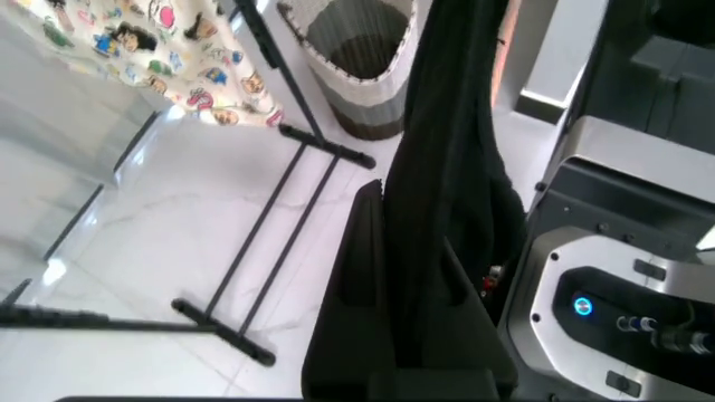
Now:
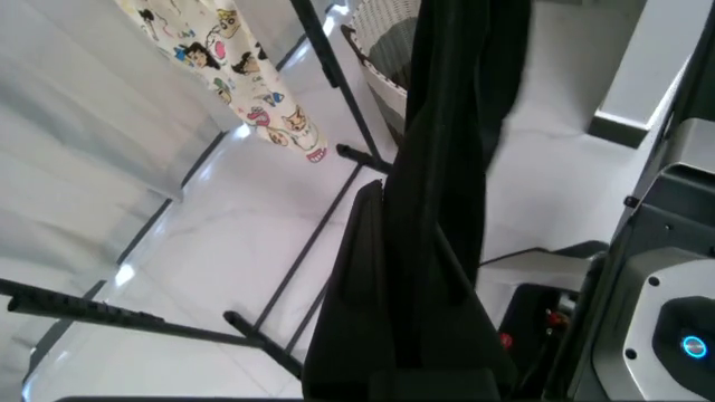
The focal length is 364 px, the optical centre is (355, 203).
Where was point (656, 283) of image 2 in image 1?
[556, 257]
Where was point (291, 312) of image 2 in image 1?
[241, 295]
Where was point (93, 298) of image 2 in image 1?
[18, 300]
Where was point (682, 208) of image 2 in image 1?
[578, 192]
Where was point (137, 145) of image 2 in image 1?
[57, 130]
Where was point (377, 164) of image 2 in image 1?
[320, 144]
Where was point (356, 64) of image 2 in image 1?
[294, 44]
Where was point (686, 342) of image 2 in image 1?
[577, 303]
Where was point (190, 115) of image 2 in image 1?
[116, 95]
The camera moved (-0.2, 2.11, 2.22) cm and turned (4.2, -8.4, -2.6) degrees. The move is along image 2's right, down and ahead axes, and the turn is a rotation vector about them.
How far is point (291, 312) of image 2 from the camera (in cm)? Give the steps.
Match in image 1: (241, 295)
Lens distortion: small
Corrected for the turn = (241, 295) rotated by (-4.2, 8.4, 2.6) degrees = (291, 316)
Parallax in y = 316 - 312 = 4 px, too small to triangulate
Depth ~ 118.6 cm
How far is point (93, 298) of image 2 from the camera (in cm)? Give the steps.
Match in image 1: (18, 300)
Lens distortion: small
Corrected for the turn = (18, 300) rotated by (-4.2, 8.4, 2.6) degrees = (97, 303)
Parallax in y = 303 - 298 = 5 px, too small to triangulate
Depth ~ 144.6 cm
